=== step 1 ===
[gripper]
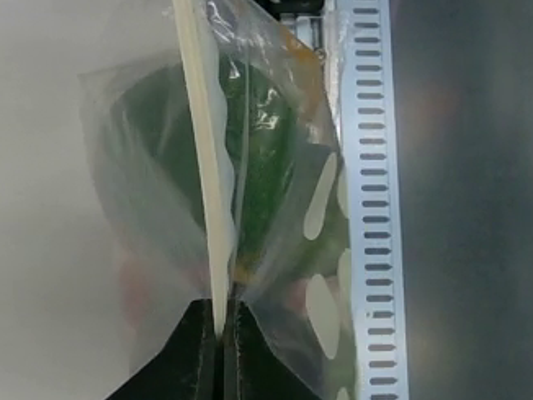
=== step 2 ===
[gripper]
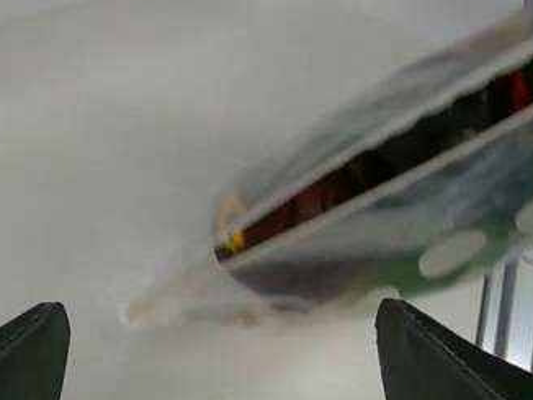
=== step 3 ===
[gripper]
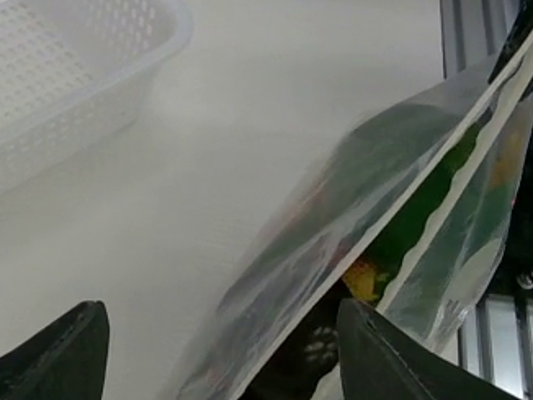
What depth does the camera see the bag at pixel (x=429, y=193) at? 0.175 m
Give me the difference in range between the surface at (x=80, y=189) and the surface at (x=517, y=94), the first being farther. 0.311 m
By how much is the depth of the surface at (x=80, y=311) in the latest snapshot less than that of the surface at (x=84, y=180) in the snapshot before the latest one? 0.268 m
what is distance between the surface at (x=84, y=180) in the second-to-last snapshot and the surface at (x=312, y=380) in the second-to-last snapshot 0.193 m
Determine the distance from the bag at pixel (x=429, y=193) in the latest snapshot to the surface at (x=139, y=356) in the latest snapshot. 0.297 m
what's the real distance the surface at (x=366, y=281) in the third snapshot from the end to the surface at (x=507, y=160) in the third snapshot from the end 0.136 m
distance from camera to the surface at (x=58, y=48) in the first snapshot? 0.443 m
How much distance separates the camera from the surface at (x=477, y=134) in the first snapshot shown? 0.474 m
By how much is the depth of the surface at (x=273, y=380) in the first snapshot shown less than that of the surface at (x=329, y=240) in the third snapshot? 0.094 m
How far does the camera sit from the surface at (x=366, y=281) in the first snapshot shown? 0.445 m
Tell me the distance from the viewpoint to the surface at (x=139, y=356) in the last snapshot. 0.420 m
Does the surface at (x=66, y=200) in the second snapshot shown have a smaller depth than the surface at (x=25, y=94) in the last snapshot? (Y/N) Y
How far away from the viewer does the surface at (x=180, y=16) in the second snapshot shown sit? 0.478 m
